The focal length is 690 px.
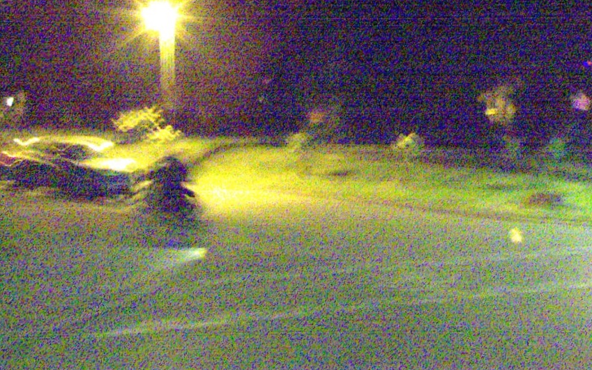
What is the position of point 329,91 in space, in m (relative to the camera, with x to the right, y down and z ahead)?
(1.60, -4.11, 31.46)

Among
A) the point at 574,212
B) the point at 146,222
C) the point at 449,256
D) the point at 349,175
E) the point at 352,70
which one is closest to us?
the point at 449,256

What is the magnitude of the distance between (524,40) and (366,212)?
15792 mm

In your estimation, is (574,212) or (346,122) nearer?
(574,212)

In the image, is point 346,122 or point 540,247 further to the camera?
point 346,122

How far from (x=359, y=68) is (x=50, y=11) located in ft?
66.5

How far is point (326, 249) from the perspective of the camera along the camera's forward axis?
9.86 metres

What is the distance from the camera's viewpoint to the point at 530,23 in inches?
1036

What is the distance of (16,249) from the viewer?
33.2ft

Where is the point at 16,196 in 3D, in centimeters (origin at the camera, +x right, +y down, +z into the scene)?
(-644, 23, 1715)

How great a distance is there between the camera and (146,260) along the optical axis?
889 cm

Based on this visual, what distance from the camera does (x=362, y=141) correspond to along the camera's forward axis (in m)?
31.9

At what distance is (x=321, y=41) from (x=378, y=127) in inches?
181

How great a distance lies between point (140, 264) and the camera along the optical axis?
8.59 m

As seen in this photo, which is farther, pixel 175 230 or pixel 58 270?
pixel 175 230

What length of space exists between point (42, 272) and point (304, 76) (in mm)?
24505

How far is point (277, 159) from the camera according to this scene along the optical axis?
2710 cm

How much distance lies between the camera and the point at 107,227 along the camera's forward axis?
11.8 metres

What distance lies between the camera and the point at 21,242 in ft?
35.1

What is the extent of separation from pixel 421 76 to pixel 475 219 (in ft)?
60.8

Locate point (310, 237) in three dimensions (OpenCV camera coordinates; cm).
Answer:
(26, 81, 1114)

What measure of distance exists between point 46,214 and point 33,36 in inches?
1289

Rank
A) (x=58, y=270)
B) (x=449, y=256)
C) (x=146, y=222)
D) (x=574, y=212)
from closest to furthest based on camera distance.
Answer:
(x=58, y=270) → (x=449, y=256) → (x=146, y=222) → (x=574, y=212)
